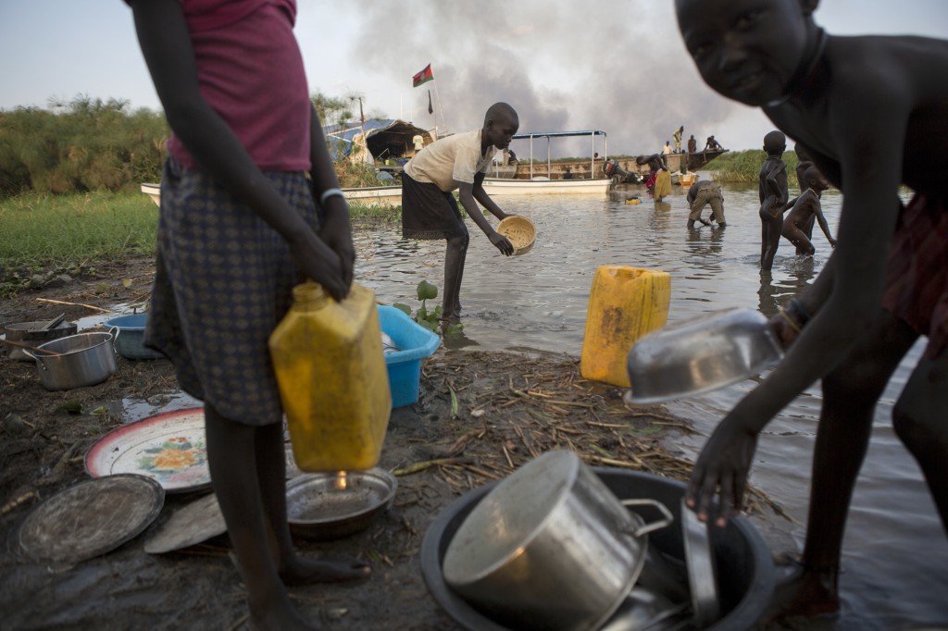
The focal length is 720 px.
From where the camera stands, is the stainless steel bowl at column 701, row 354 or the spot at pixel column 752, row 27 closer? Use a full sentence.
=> From the camera's viewpoint, the closer of the stainless steel bowl at column 701, row 354 and the spot at pixel column 752, row 27 is the spot at pixel column 752, row 27.
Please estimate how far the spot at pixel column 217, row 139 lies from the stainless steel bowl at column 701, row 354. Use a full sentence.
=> The vector from the spot at pixel column 217, row 139 to the stainless steel bowl at column 701, row 354 has a length of 3.2 ft.
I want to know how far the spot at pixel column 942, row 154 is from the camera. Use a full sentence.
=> In this image, the depth of the spot at pixel column 942, row 154 is roughly 4.2 ft.
